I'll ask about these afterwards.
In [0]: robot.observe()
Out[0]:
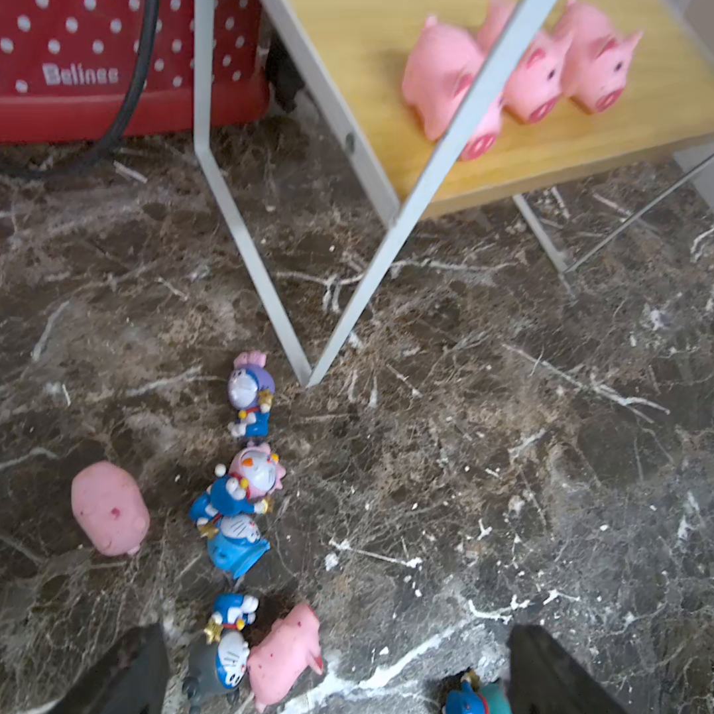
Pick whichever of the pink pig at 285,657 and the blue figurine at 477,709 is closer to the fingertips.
the pink pig
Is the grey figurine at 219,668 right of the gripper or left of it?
left
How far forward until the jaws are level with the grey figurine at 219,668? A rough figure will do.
approximately 7 centimetres
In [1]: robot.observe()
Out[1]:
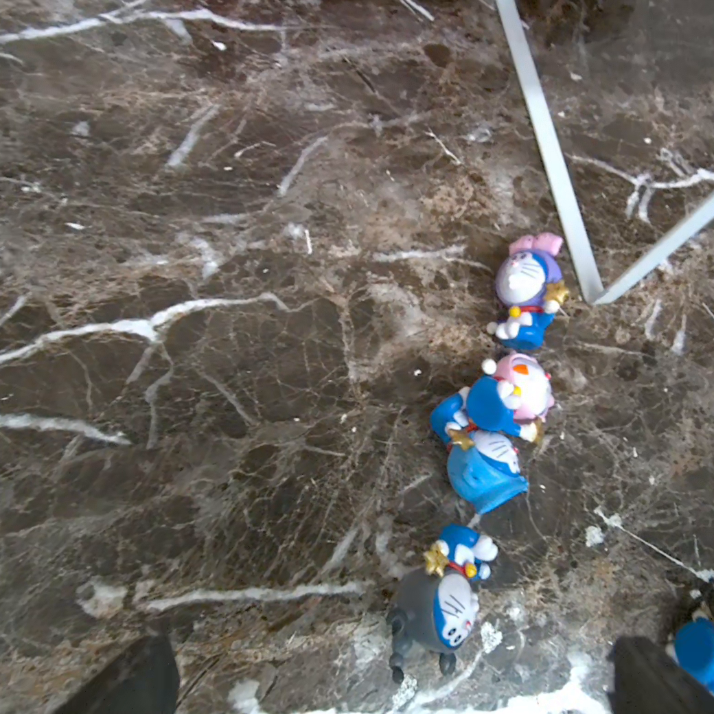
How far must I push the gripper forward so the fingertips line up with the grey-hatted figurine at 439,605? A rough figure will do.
approximately 5 centimetres
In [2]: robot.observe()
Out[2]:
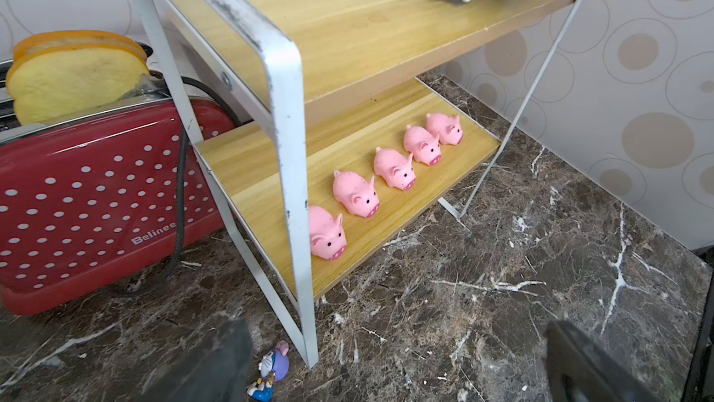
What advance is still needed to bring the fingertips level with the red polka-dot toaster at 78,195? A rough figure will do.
approximately 18 centimetres
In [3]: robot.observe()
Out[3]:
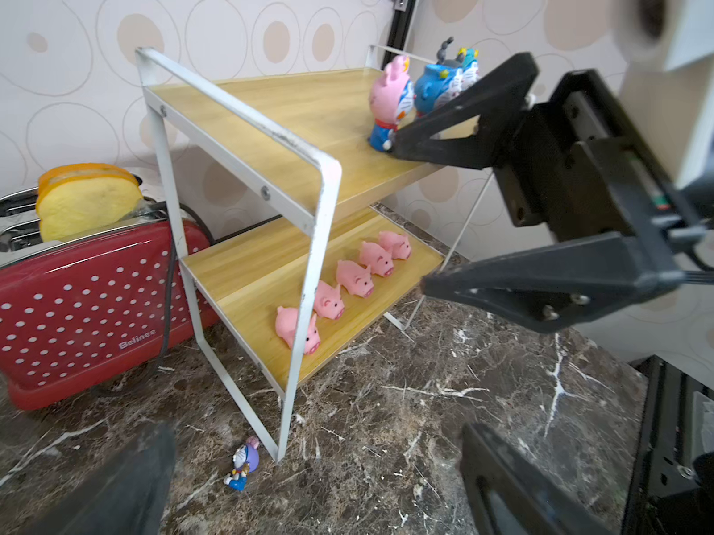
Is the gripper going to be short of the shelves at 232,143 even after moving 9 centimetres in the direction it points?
yes
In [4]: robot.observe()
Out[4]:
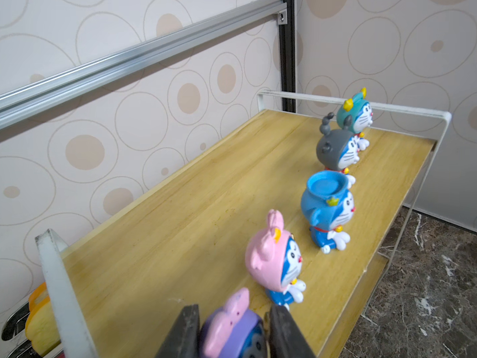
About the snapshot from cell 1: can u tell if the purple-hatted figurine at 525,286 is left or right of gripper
right
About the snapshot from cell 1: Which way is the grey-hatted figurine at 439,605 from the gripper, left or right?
right
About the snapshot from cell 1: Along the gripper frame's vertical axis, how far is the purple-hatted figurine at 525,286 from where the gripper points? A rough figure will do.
up 4 centimetres
